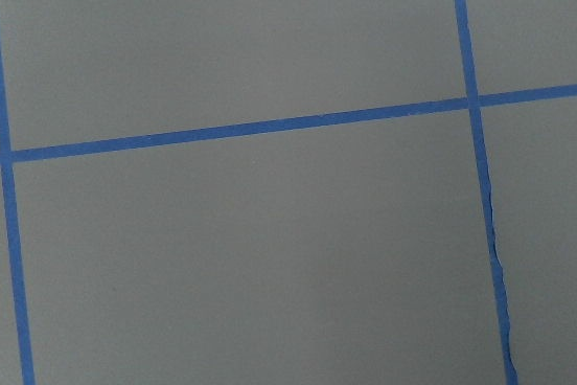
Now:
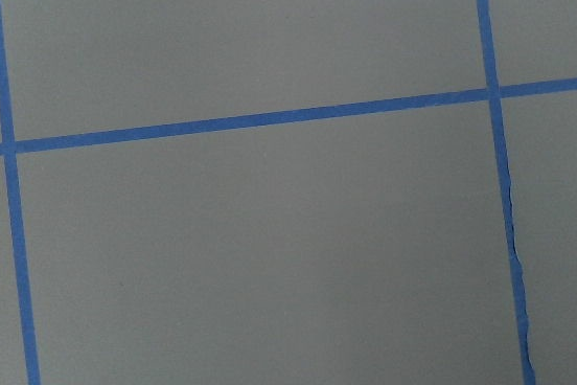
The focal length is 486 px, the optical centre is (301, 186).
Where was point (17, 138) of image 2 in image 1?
[13, 148]
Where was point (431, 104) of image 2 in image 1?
[413, 112]
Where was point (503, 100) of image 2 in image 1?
[482, 109]
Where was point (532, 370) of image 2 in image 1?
[514, 370]
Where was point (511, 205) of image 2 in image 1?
[492, 210]
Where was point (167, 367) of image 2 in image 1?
[159, 370]
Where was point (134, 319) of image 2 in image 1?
[126, 323]
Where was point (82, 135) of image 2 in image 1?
[76, 144]
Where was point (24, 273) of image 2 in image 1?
[20, 278]
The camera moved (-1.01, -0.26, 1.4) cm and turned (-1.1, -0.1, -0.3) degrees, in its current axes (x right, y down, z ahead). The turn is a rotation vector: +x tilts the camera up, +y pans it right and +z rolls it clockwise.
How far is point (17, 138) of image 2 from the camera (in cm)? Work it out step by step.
Match in image 1: (13, 148)
Lens distortion: small
With the camera's turn undone = (13, 148) rotated by (1.1, 0.1, 0.3) degrees = (14, 137)
Disparity in x = 14 - 17 = -3 px, too small to triangulate
Depth by eye ≈ 39.8 cm
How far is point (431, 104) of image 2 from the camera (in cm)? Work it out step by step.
Match in image 1: (413, 112)
Lens distortion: small
With the camera's turn undone = (413, 112) rotated by (1.1, 0.1, 0.3) degrees = (415, 103)
Disparity in x = 415 - 431 = -16 px
Pixels from centre = 415 - 301 = 114 px
Depth = (focal length * move right - pixels from centre * move ahead) / disparity = (486 * (-1.01) - 114 * 1.4) / (-16) = (-490.86 - 159.6) / (-16) = -650.46 / (-16) = 40.7 cm
